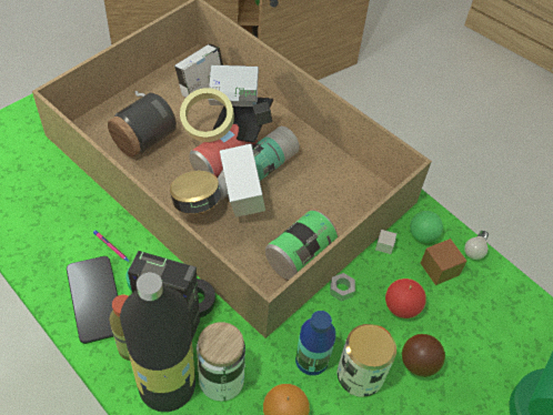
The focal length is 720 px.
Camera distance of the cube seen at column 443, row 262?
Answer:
121 centimetres
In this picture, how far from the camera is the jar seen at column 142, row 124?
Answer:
131 centimetres
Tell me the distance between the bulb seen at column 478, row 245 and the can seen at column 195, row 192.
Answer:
49 centimetres
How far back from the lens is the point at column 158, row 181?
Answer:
133 centimetres
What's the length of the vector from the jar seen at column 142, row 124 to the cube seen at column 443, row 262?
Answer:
59 centimetres
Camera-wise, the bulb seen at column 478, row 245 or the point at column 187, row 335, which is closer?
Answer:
the point at column 187, row 335
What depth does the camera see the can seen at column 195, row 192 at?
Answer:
121 centimetres
